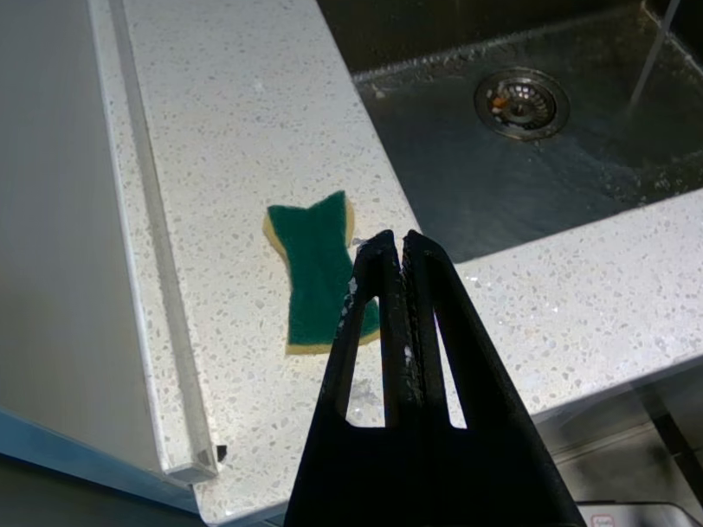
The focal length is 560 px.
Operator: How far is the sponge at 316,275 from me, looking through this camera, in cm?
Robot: 33 centimetres
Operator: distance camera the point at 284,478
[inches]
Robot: 11 inches
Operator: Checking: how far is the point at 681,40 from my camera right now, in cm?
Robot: 74 centimetres
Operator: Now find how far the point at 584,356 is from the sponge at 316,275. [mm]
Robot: 159 millimetres
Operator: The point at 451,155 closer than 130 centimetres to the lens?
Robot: Yep
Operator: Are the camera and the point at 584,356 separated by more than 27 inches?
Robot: Nope
